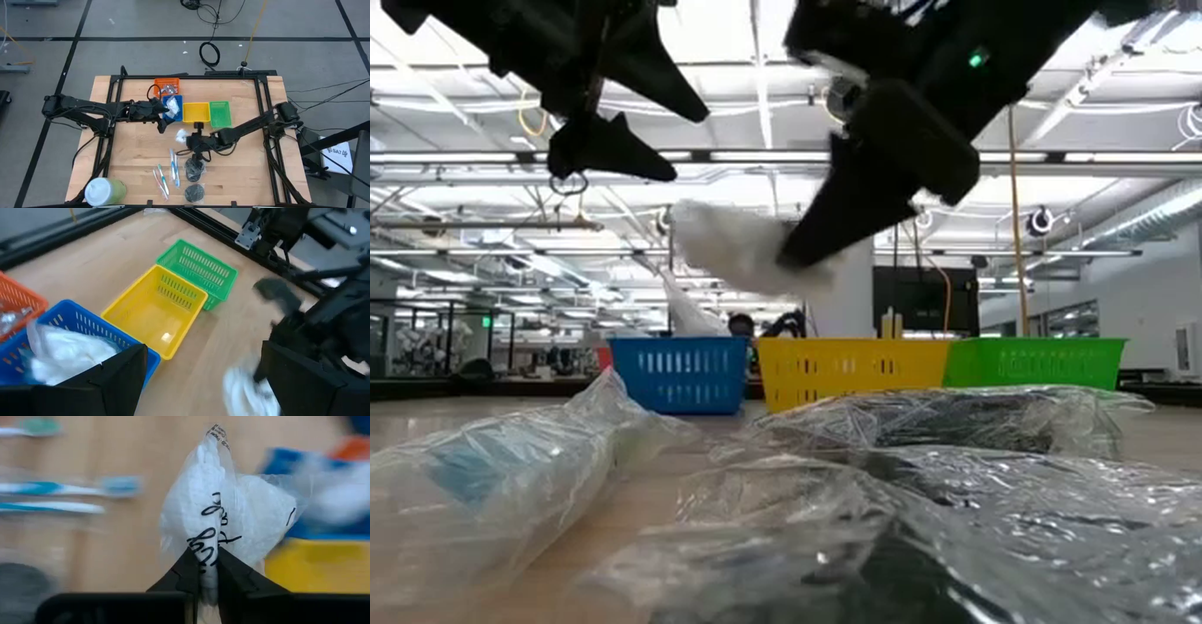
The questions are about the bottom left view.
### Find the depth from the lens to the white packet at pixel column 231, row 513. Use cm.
10.4cm

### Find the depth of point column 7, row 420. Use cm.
18.3cm

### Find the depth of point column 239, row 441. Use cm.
28.3cm

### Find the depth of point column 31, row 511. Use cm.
16.2cm

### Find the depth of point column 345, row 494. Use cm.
19.3cm

